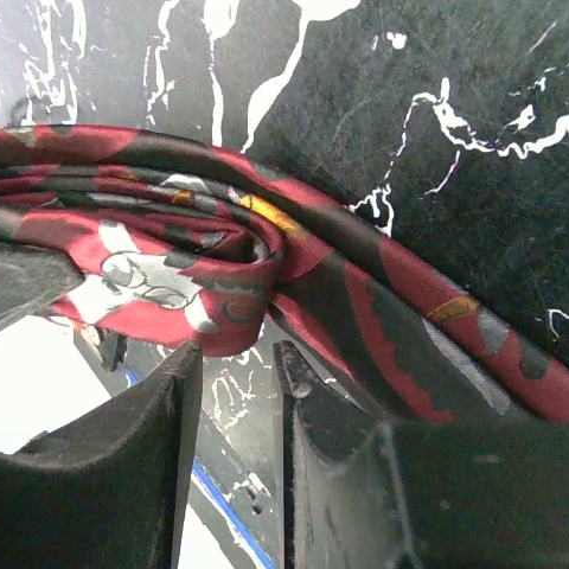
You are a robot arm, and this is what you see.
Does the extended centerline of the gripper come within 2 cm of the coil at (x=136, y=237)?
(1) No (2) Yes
1
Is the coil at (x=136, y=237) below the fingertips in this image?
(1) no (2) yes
1
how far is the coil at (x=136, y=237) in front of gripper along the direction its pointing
1.2 cm.
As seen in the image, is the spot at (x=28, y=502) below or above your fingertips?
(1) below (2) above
1
